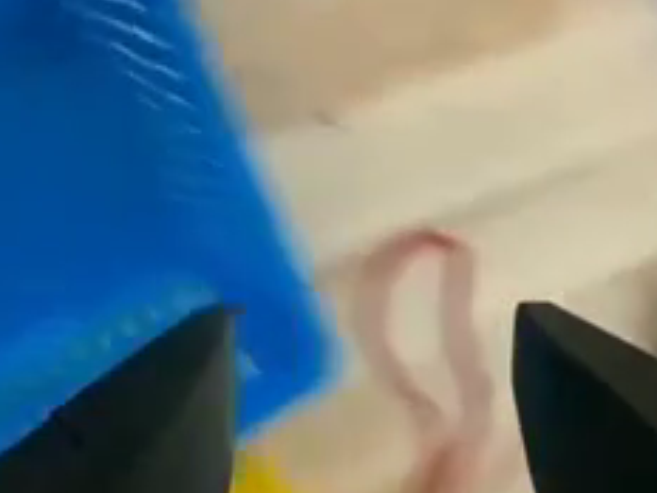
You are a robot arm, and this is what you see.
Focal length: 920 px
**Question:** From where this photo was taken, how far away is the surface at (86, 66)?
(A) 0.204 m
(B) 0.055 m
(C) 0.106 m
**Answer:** (A)

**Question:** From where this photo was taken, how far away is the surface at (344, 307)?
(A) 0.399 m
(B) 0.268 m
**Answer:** (B)

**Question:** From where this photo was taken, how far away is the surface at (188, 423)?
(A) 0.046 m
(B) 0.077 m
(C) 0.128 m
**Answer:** (B)

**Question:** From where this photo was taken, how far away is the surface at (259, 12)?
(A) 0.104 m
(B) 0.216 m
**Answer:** (B)

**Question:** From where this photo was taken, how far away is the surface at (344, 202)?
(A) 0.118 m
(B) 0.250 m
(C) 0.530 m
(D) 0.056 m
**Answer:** (B)

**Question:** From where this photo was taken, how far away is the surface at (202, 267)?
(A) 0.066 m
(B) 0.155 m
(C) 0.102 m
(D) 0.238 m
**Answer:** (D)

